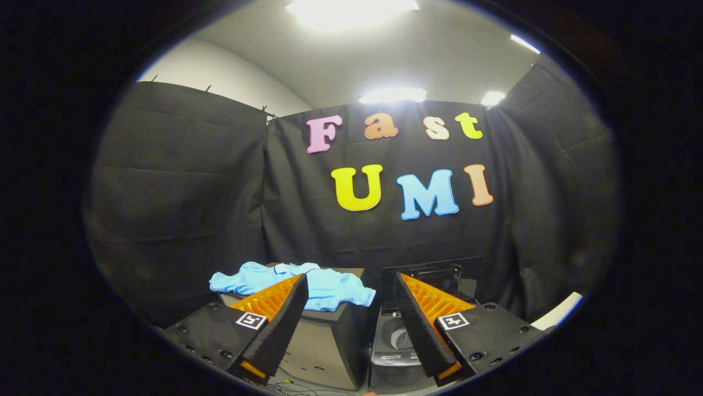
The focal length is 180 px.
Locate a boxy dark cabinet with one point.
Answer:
(329, 344)

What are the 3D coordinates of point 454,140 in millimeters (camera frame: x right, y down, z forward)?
(658, -498, 1000)

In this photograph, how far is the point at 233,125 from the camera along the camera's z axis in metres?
0.849

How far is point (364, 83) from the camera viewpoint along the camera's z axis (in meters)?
2.016

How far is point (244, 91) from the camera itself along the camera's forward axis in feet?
3.378

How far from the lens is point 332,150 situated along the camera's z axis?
3.771ft

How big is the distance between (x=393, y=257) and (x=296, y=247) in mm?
595

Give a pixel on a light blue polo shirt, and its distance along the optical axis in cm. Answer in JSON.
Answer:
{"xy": [329, 289], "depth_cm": 36.7}

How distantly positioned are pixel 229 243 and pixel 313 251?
511 millimetres

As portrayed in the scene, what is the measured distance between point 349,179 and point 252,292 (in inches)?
36.11

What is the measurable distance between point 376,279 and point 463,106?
62.32 inches

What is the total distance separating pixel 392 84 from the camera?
203.9 centimetres

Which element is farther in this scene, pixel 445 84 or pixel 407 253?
pixel 445 84

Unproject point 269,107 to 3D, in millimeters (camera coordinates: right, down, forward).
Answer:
(-851, -1105, 1366)

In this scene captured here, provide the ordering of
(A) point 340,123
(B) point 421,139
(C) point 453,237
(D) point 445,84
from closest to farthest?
(C) point 453,237 → (B) point 421,139 → (A) point 340,123 → (D) point 445,84

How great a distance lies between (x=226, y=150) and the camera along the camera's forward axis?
81.0cm

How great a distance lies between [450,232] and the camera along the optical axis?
3.107 feet

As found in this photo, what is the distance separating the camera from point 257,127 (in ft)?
3.508

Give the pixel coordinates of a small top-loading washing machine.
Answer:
(396, 347)

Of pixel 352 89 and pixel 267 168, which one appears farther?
pixel 352 89
